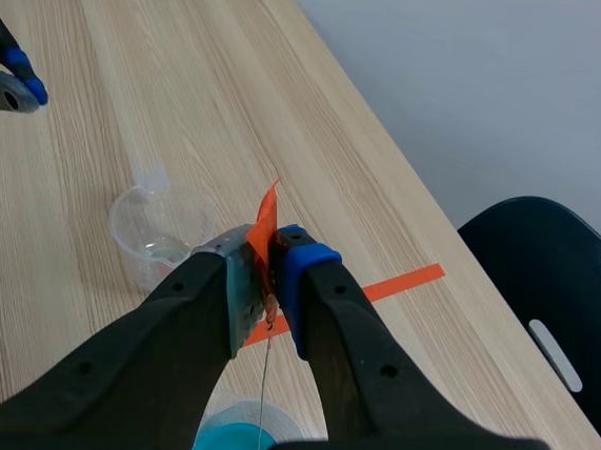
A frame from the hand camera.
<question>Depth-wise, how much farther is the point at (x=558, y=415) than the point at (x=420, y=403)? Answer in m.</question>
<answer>0.405 m</answer>
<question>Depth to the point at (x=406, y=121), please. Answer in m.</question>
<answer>1.014 m</answer>
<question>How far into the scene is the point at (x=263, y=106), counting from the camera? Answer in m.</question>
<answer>0.633 m</answer>
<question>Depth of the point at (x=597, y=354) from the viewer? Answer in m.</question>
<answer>0.516 m</answer>
